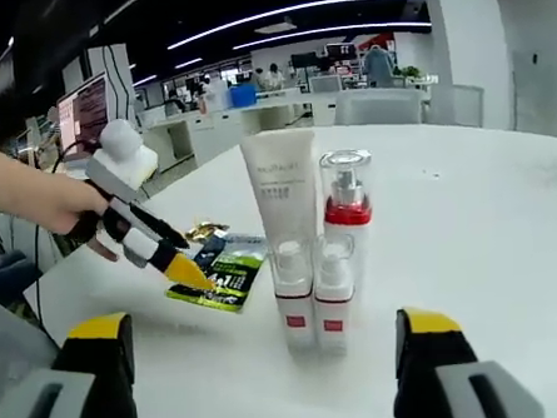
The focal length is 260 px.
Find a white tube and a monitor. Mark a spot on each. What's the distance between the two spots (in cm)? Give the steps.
White tube: pixel (279, 160), depth ≈ 20.3 cm
Monitor: pixel (81, 110), depth ≈ 58.6 cm
Offset across the image ≈ 57.1 cm
Depth offset = 58.6 - 20.3 = 38.3 cm
Distance = √(offset across the image² + depth offset²) = √(57.1² + 38.3²) = 68.8 cm
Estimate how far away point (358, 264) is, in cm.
19.9
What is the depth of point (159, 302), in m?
0.309
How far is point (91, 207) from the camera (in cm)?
22.7
